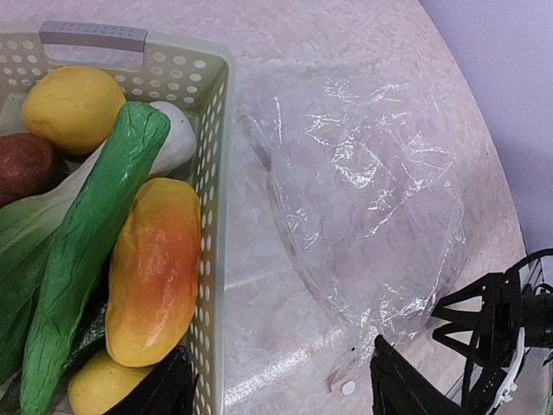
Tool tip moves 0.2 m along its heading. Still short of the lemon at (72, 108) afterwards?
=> Nope.
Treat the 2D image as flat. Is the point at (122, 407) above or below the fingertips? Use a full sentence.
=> In the 2D image, the point at (122, 407) is below the fingertips.
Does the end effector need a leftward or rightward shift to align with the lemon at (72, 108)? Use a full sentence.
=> From the hand's current position, the lemon at (72, 108) is to the left.
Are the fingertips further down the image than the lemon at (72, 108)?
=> Yep.
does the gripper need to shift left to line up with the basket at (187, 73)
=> Yep.
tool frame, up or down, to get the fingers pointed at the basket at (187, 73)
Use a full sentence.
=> To aim directly at the basket at (187, 73), the end effector must shift, in its own frame, up.
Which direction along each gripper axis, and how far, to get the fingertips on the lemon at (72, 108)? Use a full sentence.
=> In the end effector's own frame, reaching the lemon at (72, 108) takes a move of 13.5 cm to the left, 7.5 cm up and 11.2 cm forward.
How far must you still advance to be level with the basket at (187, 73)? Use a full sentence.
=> The along-axis distance from the fingertips to the basket at (187, 73) works out to 16.3 cm.
